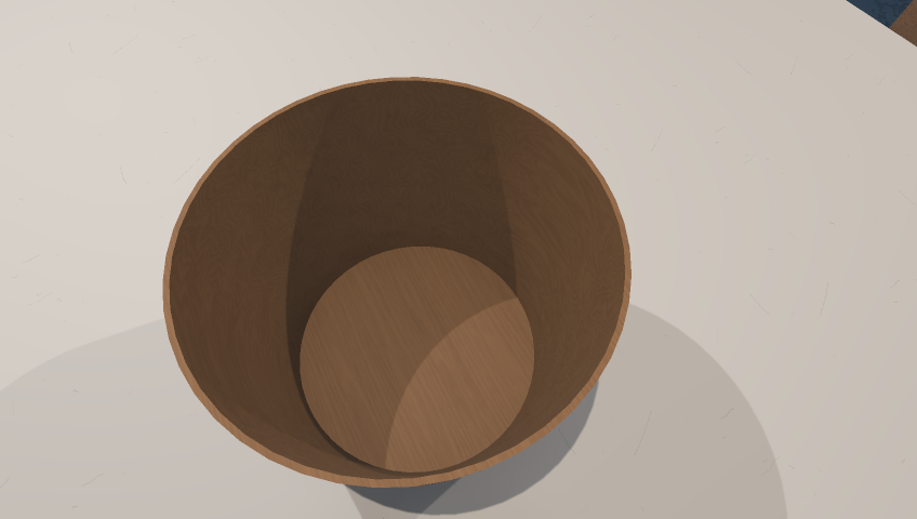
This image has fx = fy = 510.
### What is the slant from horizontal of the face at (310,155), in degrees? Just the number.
84

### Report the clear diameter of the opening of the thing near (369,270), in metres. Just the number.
0.233

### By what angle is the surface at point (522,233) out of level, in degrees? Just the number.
83

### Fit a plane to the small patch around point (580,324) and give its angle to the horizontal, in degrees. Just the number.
83

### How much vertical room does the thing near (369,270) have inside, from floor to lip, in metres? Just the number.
0.173

